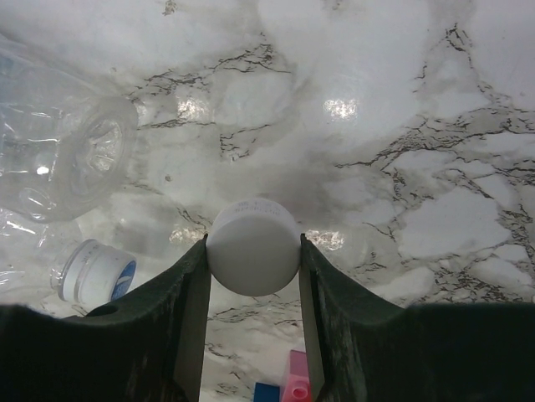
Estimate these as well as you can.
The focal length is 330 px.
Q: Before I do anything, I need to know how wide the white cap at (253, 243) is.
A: 3.8 cm.
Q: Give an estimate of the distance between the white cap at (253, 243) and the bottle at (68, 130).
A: 8.5 cm.
